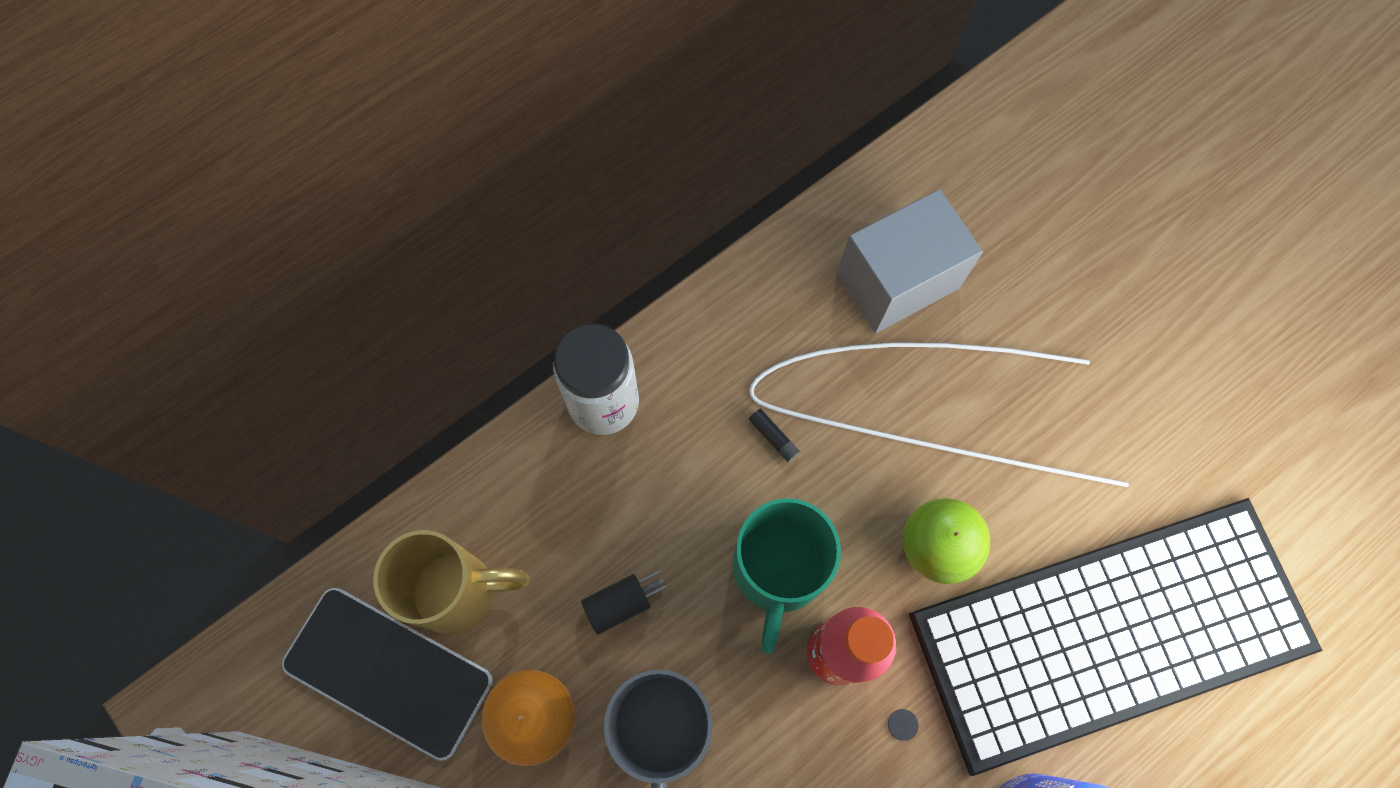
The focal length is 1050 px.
Q: Report the depth value at the spot at (848, 613). (in centimetres)
A: 73.5 centimetres.
Q: What is the depth value of the charger located at (619, 602) in centimetres?
A: 82.2 centimetres.
Q: How far into the scene is the spot at (1287, 581), counting from the camera in centimetres?
A: 85.0 centimetres.
Q: Work out whether the mug located at (784, 560) or the spot at (122, 530) is the more distant one.
A: The spot at (122, 530).
